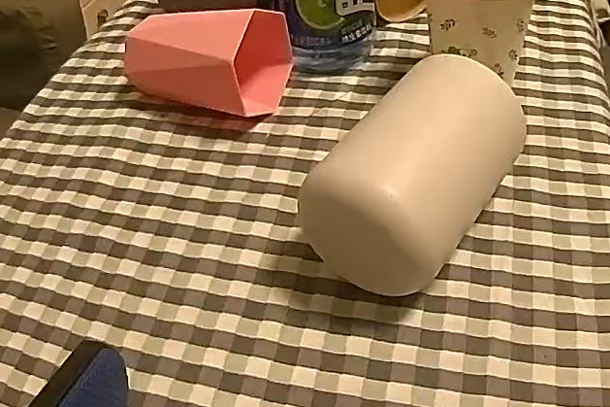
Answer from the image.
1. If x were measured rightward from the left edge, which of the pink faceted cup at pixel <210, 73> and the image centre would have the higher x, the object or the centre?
The centre
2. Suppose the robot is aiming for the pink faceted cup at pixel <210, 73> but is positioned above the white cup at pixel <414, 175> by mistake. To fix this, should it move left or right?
Left
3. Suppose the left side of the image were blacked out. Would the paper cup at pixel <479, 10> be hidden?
No
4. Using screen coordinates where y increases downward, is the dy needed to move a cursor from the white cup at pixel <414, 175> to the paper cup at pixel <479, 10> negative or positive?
Negative
